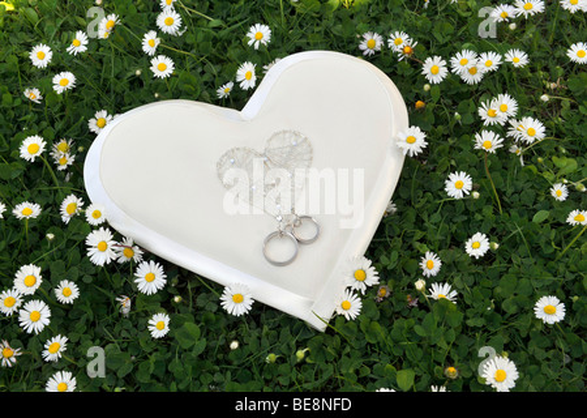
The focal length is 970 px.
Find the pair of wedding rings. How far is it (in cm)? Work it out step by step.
Position in the image: (291, 237)
Endpoints: (265, 259), (315, 220)
Size in pixels = √((315 - 265)² + (259 - 220)²) = 63 px
Actual size ≈ 3.7 cm
Depth = focal length × actual size / size in pixels = 970 × 3.7 / 63 = 57.0 cm
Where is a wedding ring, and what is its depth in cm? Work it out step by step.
Position in the image: (281, 237)
Endpoints: (277, 265), (282, 230)
Size in pixels = √((282 - 277)² + (265 - 230)²) = 35 px
Actual size ≈ 2.1 cm
Depth = focal length × actual size / size in pixels = 970 × 2.1 / 35 = 58.2 cm
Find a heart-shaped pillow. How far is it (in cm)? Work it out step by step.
Position in the image: (196, 200)
Endpoints: (91, 200), (402, 153)
Size in pixels = √((402 - 91)² + (200 - 153)²) = 315 px
Actual size ≈ 18.6 cm
Depth = focal length × actual size / size in pixels = 970 × 18.6 / 315 = 57.3 cm
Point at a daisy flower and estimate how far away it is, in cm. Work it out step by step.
Position in the image: (101, 246)
Endpoints: (101, 226), (102, 264)
Size in pixels = √((102 - 101)² + (264 - 226)²) = 38 px
Actual size ≈ 2.3 cm
Depth = focal length × actual size / size in pixels = 970 × 2.3 / 38 = 58.7 cm
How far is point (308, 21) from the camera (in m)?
0.675
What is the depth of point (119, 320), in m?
0.587
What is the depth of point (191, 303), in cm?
58.0
